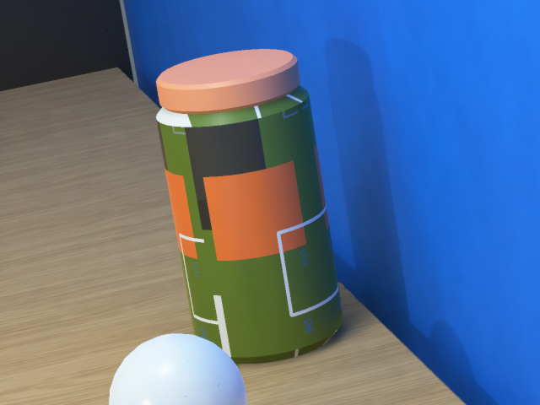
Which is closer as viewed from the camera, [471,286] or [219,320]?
[471,286]

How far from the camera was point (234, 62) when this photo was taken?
3.394ft

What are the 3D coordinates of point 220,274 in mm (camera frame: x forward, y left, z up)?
(1024, 25, -36)

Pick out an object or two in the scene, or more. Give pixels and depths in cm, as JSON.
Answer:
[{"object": "jar", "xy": [249, 204], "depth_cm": 100.9}]

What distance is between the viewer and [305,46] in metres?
1.178

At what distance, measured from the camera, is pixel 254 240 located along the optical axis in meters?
1.014

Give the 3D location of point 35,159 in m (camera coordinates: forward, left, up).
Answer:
(1.520, 0.173, 0.032)

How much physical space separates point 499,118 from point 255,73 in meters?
0.172

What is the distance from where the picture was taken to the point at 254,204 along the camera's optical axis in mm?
1010

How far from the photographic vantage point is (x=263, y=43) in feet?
4.209

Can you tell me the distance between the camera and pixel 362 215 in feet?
3.719

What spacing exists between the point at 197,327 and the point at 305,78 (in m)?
0.207

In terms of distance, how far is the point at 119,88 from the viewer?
170.7 cm

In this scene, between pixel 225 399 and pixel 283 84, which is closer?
pixel 225 399

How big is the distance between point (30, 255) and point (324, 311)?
302mm

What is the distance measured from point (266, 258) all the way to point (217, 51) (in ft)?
1.439

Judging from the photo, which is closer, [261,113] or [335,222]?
[261,113]

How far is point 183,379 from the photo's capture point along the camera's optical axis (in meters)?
0.892
